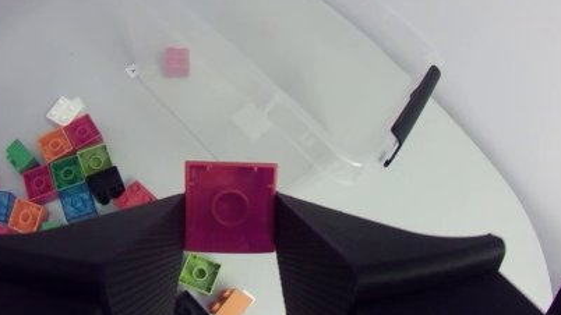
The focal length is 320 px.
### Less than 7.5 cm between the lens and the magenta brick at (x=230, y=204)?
No.

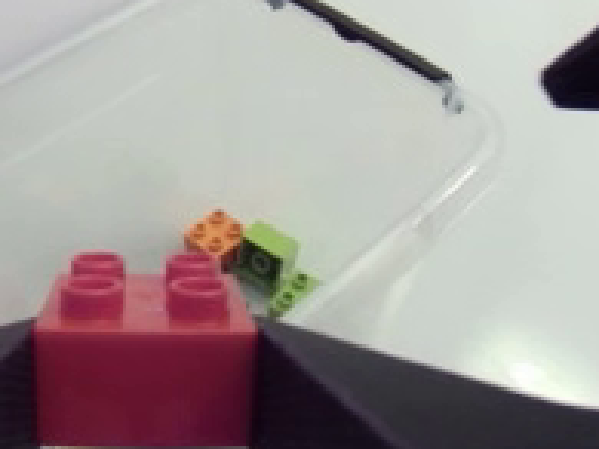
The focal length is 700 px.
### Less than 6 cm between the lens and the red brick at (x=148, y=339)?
No.

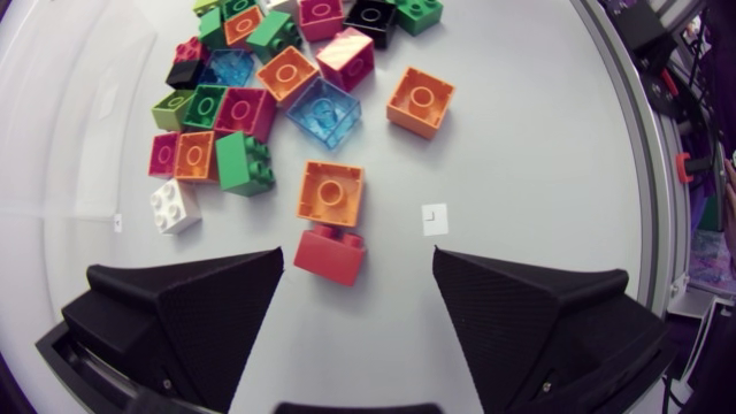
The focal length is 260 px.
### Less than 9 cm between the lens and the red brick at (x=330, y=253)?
No.

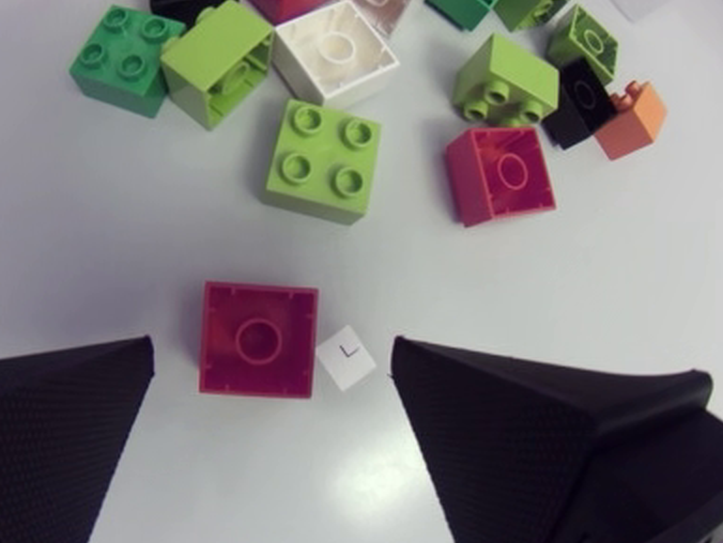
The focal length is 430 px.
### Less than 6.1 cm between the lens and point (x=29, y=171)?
No.

